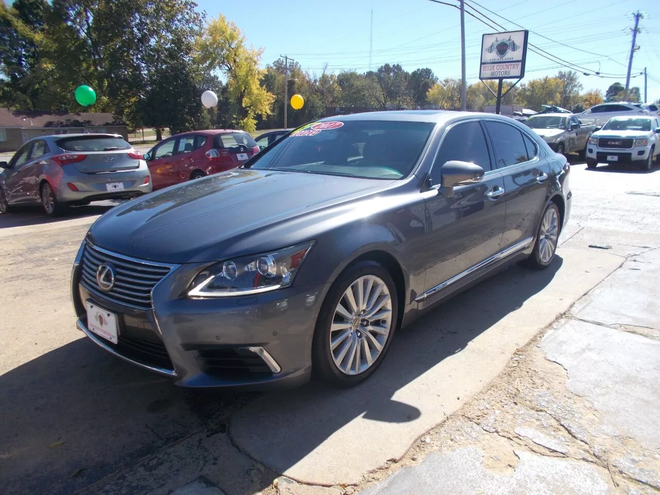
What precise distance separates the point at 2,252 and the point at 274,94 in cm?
6993

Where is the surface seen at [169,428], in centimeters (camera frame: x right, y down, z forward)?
(-86, 97, 265)

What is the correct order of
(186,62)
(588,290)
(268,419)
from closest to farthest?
1. (268,419)
2. (588,290)
3. (186,62)

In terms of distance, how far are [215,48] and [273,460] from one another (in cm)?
5449

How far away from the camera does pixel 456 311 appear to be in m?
4.24

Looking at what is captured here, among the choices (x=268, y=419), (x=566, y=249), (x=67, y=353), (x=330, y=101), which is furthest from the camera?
(x=330, y=101)

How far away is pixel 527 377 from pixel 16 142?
5110 cm

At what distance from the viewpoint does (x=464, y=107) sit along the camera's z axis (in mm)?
27484

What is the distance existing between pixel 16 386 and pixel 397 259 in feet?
8.18

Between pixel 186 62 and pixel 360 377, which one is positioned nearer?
pixel 360 377

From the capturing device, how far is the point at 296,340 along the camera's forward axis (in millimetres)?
2564

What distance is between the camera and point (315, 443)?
252 cm

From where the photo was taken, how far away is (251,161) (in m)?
4.47

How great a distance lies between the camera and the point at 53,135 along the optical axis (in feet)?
29.1

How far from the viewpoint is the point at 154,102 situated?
35469 millimetres

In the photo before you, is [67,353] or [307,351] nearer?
[307,351]

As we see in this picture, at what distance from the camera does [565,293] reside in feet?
15.2

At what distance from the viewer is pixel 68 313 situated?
4188mm

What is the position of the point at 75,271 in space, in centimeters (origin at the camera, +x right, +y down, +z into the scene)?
(-161, 15, 311)

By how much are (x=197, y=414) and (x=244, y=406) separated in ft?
0.86

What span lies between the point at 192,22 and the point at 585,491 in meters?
39.4

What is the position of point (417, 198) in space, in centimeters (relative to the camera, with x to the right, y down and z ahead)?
(59, -33, 332)

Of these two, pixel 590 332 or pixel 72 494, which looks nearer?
pixel 72 494
